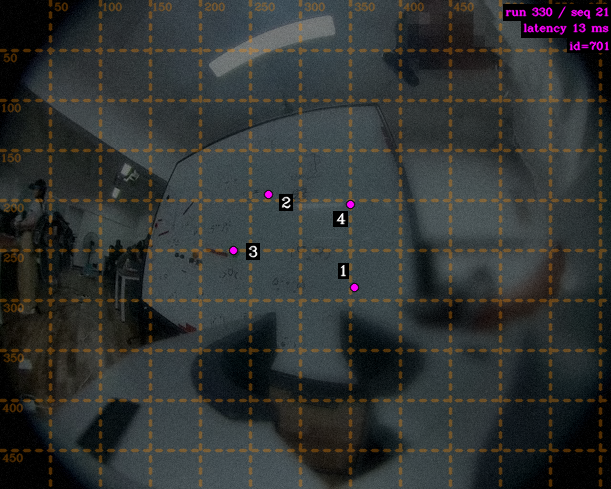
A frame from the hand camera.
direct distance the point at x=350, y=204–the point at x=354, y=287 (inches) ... 8
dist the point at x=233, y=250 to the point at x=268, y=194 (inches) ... 8
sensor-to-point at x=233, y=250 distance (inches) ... 15
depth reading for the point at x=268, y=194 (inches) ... 16
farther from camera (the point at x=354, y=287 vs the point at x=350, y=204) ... point at x=350, y=204
